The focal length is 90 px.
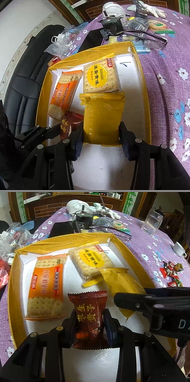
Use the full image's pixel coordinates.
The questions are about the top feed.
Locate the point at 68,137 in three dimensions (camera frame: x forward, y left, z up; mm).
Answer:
(83, 28, -43)

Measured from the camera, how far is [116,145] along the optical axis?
0.093 metres

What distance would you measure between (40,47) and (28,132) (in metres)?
1.100

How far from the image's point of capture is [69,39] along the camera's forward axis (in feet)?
2.736

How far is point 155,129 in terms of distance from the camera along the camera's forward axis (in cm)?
11.1

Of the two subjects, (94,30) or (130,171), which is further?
(94,30)

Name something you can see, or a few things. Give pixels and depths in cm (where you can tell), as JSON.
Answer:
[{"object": "box", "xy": [143, 90]}, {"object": "plain yellow packet", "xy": [103, 115], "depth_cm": 10.2}]

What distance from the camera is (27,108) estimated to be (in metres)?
0.771

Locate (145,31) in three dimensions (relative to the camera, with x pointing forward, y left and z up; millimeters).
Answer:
(168, -130, 174)

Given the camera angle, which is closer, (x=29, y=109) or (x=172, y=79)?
(x=172, y=79)

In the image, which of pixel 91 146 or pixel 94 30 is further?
pixel 94 30

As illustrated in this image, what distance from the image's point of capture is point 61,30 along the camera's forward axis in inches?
36.79

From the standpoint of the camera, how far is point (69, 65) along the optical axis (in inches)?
8.81

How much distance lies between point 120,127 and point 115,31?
250 mm

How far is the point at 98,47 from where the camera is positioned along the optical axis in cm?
17.2

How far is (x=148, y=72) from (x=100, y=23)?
302 millimetres

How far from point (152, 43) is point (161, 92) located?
0.412 feet

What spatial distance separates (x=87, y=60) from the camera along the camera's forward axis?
0.205 m
